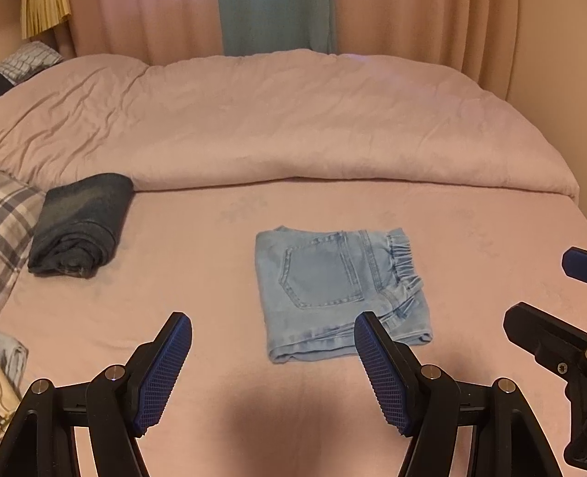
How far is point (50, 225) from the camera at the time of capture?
344mm

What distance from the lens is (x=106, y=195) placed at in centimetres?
39.0

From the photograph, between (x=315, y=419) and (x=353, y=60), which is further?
(x=353, y=60)

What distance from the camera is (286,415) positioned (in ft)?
0.844

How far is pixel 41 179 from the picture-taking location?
44.4 cm

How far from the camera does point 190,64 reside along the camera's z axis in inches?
31.98

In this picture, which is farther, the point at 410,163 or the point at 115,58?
the point at 115,58

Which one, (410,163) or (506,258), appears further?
(410,163)

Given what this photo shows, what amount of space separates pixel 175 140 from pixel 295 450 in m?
0.527

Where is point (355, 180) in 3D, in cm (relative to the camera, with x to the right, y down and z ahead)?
(11.0, -10.2, 49.1)

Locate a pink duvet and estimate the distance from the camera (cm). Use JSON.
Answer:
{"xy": [268, 124], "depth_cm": 51.1}

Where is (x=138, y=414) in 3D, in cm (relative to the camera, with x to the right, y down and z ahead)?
(-4.3, 5.0, 6.0)

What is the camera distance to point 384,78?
70.4cm

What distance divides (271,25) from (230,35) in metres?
0.166

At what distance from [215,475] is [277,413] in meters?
0.099

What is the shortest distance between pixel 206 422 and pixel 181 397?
0.134ft

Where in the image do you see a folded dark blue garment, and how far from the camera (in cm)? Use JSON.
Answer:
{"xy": [82, 225], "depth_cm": 33.6}

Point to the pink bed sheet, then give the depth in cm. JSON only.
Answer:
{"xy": [195, 294], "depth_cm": 35.2}

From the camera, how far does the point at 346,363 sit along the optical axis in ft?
0.965

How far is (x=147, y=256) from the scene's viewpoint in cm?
39.0
